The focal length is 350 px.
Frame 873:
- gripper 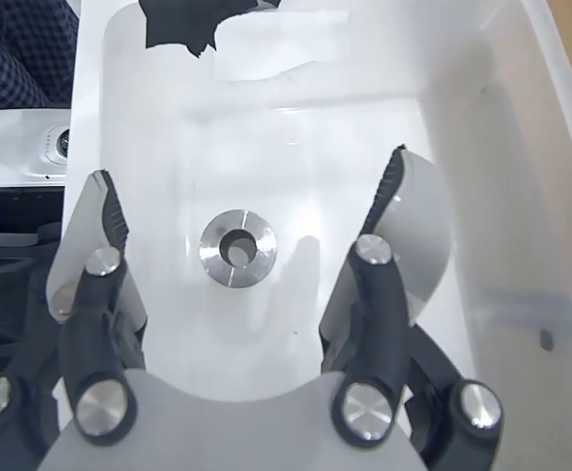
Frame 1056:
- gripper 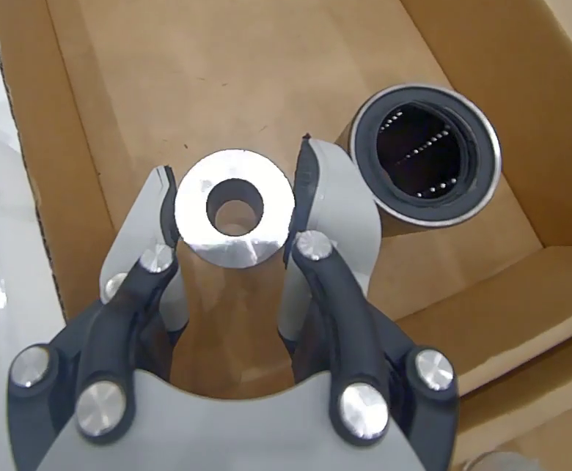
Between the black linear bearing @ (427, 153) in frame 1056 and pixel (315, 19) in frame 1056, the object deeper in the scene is pixel (315, 19) in frame 1056.
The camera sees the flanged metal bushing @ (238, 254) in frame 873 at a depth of 18.0 centimetres.
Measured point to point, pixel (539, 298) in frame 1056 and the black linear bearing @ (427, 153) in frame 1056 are 7.2 centimetres apart.
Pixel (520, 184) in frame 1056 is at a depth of 18.7 centimetres.
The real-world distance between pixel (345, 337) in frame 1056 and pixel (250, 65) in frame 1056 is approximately 16.2 centimetres.
